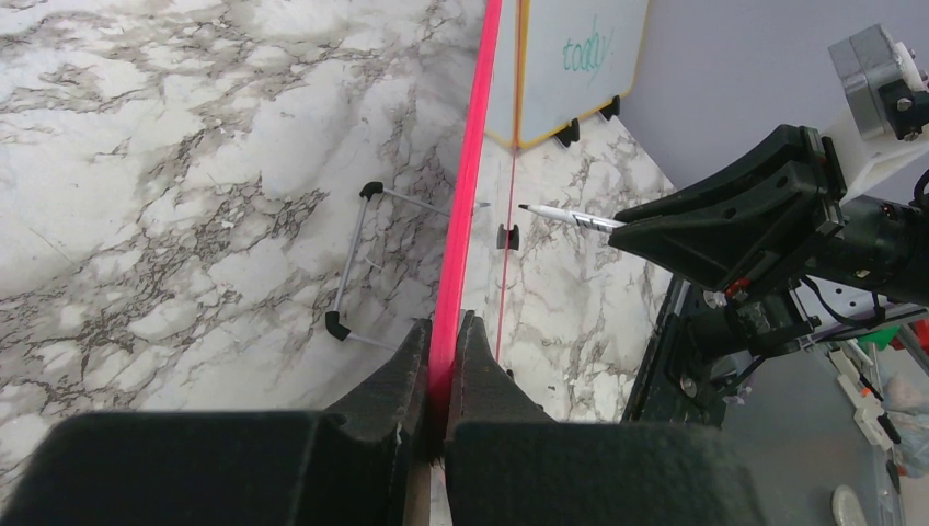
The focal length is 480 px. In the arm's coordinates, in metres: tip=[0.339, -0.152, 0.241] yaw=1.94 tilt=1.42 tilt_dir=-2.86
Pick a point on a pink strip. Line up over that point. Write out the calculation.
Pink strip: at (466, 186)
Where the gripper would land: (279, 441)
Error right in the picture ≈ -0.012 m (as if seen from straight overhead; perspective puts the point's pixel right of the landing spot)
Error up in the picture ≈ 0.029 m
Picture right, in the arm's axes = (cos(yaw), sin(yaw)) = (cos(1.94), sin(1.94)) = (-0.361, 0.933)
Picture up, in the arm's axes = (-sin(yaw), cos(yaw)) = (-0.933, -0.361)
Move = error right * picture right + error up * picture up = -0.012 * (-0.361, 0.933) + 0.029 * (-0.933, -0.361) = (-0.023, -0.022) m
Target = tip + move = (0.339, -0.152) + (-0.023, -0.022) = (0.316, -0.174) m
Distance to move = sqrt((-0.023)^2 + (-0.022)^2) = 0.032 m
Lined up to begin with (within 0.02 m)? 0.032 >= 0.02, so no
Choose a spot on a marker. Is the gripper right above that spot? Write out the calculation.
Marker: at (605, 225)
Where the gripper would land: (279, 441)
Error right in the picture ≈ 0.165 m
Error up in the picture ≈ 0.139 m
Picture right, in the arm's axes = (cos(yaw), sin(yaw)) = (cos(1.94), sin(1.94)) = (-0.361, 0.933)
Picture up, in the arm's axes = (-sin(yaw), cos(yaw)) = (-0.933, -0.361)
Move = error right * picture right + error up * picture up = 0.165 * (-0.361, 0.933) + 0.139 * (-0.933, -0.361) = (-0.189, 0.104) m
Target = tip + move = (0.339, -0.152) + (-0.189, 0.104) = (0.150, -0.048) m
Distance to move = sqrt((-0.189)^2 + 0.104^2) = 0.216 m
Lined up (within 0.02 m)? 0.216 >= 0.02, so no
